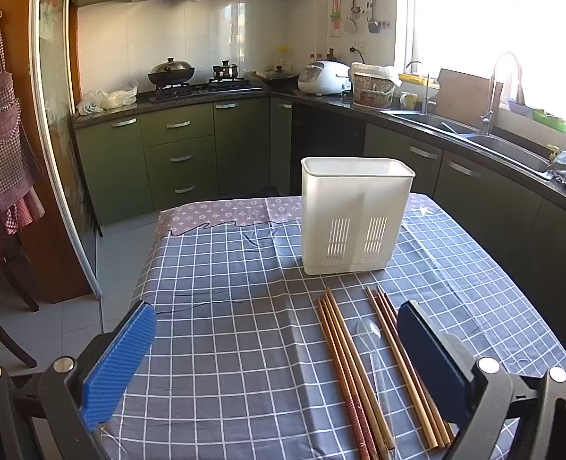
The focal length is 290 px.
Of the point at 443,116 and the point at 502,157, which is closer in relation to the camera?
the point at 502,157

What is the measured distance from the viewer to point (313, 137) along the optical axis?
155.4 centimetres

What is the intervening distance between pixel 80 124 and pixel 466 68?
7.185 ft

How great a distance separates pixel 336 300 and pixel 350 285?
0.119ft

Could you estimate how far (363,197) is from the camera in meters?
0.350

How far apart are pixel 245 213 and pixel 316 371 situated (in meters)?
0.352

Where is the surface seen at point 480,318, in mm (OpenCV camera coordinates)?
(284, 128, 333)

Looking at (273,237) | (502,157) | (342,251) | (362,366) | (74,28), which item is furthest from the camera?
(74,28)

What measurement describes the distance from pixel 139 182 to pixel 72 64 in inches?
40.40

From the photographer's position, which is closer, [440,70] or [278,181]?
[440,70]

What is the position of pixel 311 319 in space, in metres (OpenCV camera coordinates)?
(0.036, 0.112, 0.349)

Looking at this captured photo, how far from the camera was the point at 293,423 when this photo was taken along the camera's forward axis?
0.769 feet

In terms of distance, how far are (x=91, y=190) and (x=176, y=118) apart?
27.36 inches

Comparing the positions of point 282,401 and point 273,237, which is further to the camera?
point 273,237

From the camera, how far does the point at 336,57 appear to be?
183.5 centimetres

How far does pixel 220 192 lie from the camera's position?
201.6 centimetres

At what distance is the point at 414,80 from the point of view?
4.570ft

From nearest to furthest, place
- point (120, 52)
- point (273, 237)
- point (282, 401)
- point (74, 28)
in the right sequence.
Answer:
point (282, 401) < point (273, 237) < point (74, 28) < point (120, 52)

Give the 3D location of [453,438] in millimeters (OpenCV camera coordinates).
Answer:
(171, 208, 196)

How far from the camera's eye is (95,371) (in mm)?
64

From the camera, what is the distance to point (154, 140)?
5.167 ft

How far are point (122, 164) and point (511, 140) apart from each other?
2.118m

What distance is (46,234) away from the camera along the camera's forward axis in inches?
38.73
